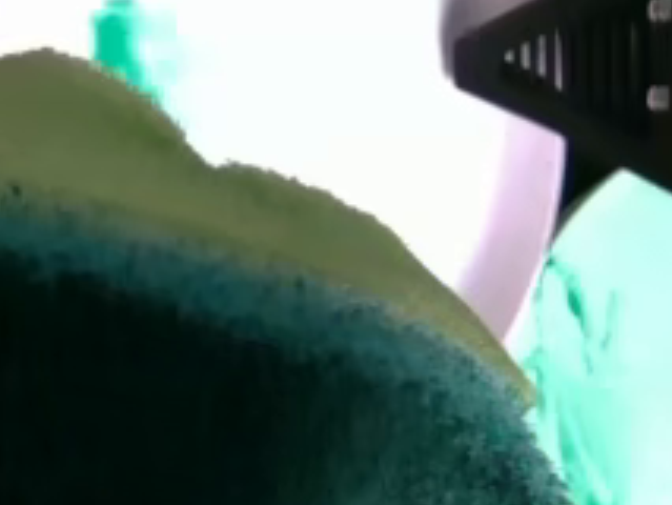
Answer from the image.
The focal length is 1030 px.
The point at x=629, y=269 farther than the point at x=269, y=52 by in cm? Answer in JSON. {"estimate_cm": 9.4}
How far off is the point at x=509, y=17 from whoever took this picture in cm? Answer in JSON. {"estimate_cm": 29.2}
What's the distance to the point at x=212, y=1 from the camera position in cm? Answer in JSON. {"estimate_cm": 26.1}
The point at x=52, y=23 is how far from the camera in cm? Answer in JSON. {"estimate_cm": 22.9}
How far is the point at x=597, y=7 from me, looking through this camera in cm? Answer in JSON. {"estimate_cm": 27.7}
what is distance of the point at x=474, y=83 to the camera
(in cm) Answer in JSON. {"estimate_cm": 30.2}
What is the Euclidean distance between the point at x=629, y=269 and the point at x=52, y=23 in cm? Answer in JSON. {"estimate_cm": 21.8}
